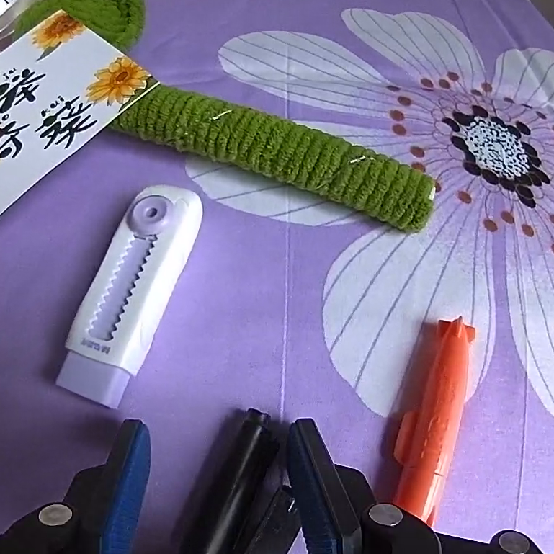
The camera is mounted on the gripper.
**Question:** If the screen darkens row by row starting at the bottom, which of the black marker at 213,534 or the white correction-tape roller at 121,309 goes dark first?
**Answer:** the black marker

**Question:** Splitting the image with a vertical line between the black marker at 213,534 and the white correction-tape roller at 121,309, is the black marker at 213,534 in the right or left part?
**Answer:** right

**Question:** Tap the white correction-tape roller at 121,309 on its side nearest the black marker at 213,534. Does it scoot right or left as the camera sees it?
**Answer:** left

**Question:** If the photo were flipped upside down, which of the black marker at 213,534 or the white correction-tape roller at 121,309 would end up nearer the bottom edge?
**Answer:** the white correction-tape roller

